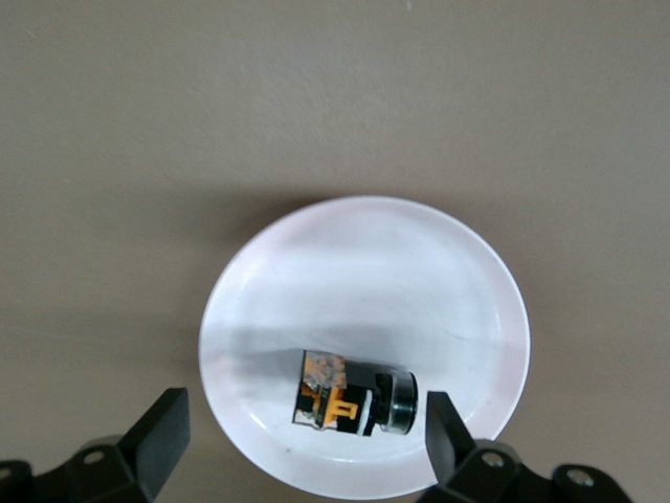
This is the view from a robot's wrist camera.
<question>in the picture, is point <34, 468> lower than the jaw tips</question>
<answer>yes</answer>
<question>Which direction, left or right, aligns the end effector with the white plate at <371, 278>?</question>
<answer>right</answer>
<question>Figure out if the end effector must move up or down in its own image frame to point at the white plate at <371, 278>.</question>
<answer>up</answer>
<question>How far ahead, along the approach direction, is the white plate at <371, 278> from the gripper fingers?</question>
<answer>approx. 7.5 cm</answer>
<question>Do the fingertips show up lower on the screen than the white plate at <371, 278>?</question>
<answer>yes</answer>
